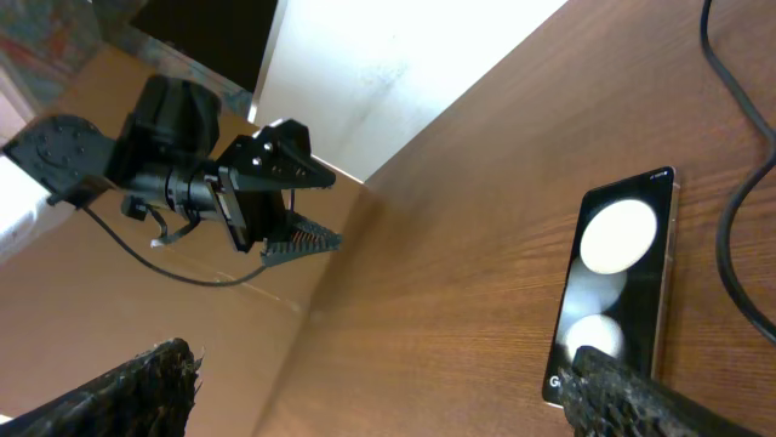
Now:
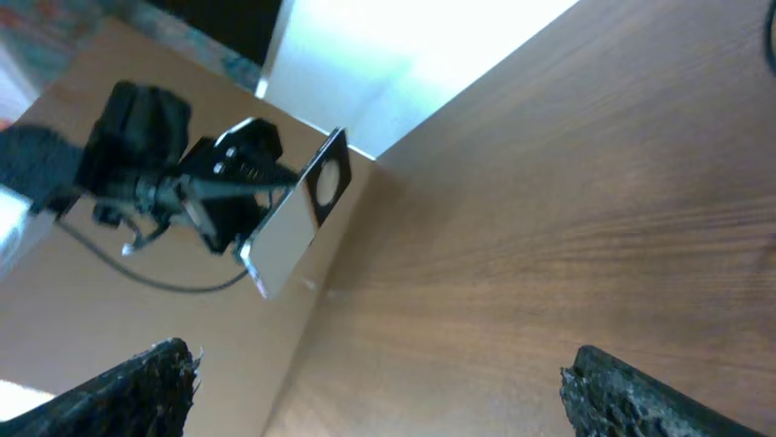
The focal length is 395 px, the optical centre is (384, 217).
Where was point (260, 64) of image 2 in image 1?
[252, 91]
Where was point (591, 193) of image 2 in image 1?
[550, 192]
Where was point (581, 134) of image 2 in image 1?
[544, 138]
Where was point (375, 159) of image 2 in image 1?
[363, 182]
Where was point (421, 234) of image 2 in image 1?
[399, 248]
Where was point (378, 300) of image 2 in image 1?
[357, 316]
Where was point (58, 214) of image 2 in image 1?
moved
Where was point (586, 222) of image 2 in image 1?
[545, 220]
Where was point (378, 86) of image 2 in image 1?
[363, 108]
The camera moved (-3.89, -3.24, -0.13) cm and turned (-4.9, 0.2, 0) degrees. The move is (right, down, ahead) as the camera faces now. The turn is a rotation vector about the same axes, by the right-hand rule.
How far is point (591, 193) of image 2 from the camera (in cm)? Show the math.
Same point in image 1: (550, 192)
Lens distortion: small
Corrected for the turn = (550, 192) rotated by (4.9, -0.2, 0) degrees = (550, 158)
Shift in x = 550 - 591 = -41 px
Pixels from centre = 550 - 384 = 166 px
Depth = (focal length * move right - pixels from centre * move ahead) / shift = (395 * (-3.89) - 166 * (-0.13)) / (-41) = (-1536.55 - (-21.58)) / (-41) = -1514.97 / (-41) = 37.0 cm
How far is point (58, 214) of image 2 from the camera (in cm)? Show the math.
Same point in image 1: it moved, so can't triangulate
Estimated depth ~ 36.8 cm
